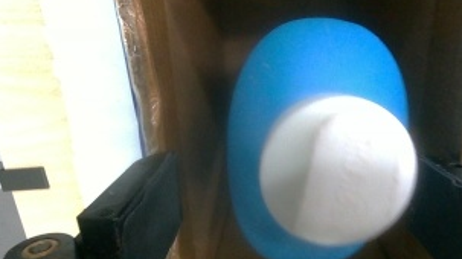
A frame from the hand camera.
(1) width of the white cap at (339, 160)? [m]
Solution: Approx. 0.03 m
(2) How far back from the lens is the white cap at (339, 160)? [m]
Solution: Approx. 0.06 m
